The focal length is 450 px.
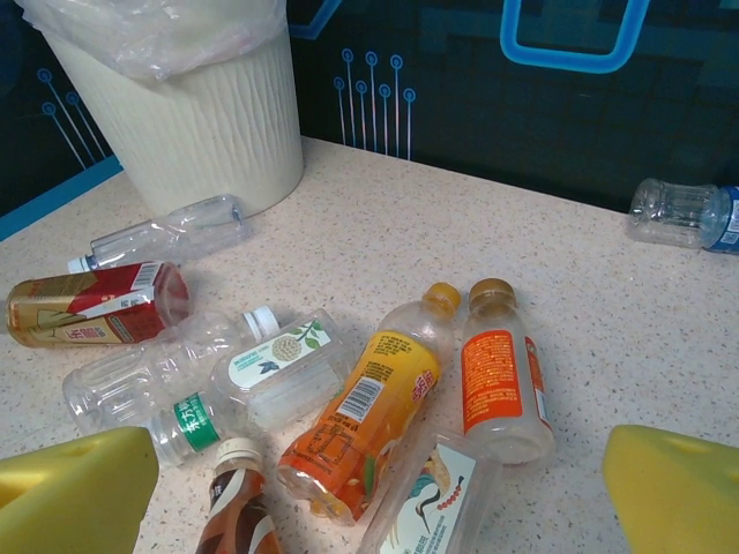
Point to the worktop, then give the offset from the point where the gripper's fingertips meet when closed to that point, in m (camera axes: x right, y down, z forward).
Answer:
(601, 335), offset (0.202, 0.013, 0.305)

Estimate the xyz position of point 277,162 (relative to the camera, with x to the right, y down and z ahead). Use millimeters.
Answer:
(-113, -144, 544)

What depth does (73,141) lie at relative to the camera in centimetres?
67.3

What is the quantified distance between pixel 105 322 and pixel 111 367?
0.074 metres

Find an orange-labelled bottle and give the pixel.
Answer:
(502, 375)

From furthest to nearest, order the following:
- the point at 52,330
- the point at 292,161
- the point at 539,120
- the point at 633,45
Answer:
the point at 292,161 > the point at 539,120 > the point at 633,45 > the point at 52,330

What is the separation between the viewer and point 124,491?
83 mm

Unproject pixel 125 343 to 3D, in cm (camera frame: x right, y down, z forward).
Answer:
(-22.4, 5.6, 40.9)

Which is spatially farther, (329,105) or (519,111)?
(329,105)

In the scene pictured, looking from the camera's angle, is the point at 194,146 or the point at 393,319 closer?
the point at 393,319

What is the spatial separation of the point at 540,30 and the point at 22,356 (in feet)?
1.991

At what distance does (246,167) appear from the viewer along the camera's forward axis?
1.682ft

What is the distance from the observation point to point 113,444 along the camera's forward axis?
3.19 inches

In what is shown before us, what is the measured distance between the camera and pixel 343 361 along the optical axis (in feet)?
1.130

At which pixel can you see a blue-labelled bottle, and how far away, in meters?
(687, 214), 0.439 meters

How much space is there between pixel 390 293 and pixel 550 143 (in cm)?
27.1

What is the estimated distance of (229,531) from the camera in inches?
10.23

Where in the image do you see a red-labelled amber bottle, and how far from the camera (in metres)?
[92,306], 0.384 metres

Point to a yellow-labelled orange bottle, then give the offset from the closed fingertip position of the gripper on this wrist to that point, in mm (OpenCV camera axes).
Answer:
[370, 421], offset (-2, 56, 198)

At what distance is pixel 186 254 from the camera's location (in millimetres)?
499

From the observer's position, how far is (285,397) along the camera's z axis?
331mm

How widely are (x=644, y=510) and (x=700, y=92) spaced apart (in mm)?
488
